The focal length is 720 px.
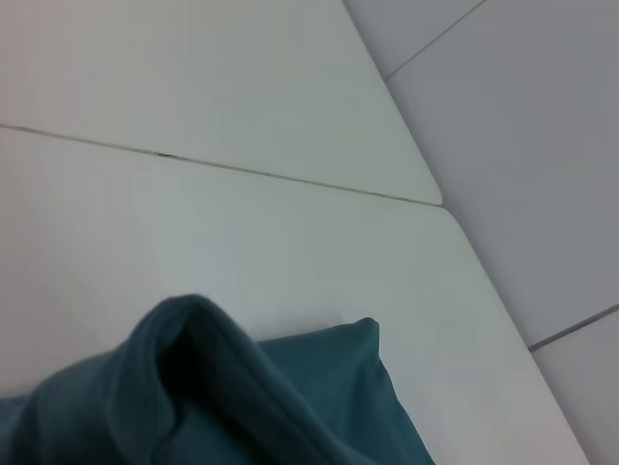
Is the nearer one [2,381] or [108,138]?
[2,381]

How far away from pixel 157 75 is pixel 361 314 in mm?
254

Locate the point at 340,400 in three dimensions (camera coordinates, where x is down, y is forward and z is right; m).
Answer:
(0.114, 0.497, 0.021)

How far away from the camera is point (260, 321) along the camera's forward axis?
1.627ft

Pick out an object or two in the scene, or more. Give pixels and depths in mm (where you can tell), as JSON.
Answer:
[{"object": "blue shirt", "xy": [215, 416]}, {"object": "pale counter", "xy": [144, 227], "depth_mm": 456}]

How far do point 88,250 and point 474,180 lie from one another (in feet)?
1.960

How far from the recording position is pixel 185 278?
0.460 meters

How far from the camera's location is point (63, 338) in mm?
366

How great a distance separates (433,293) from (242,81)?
0.921 feet

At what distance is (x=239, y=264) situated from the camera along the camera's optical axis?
0.511 m

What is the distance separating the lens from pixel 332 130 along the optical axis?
0.763m

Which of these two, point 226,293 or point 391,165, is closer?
point 226,293

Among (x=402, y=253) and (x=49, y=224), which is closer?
(x=49, y=224)

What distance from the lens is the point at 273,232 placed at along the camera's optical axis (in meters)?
0.568

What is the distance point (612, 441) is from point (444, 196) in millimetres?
332

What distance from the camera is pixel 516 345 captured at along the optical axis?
0.825m

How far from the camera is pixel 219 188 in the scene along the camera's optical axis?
0.543m

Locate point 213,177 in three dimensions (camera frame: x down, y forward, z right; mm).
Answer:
(-42, 545, -73)
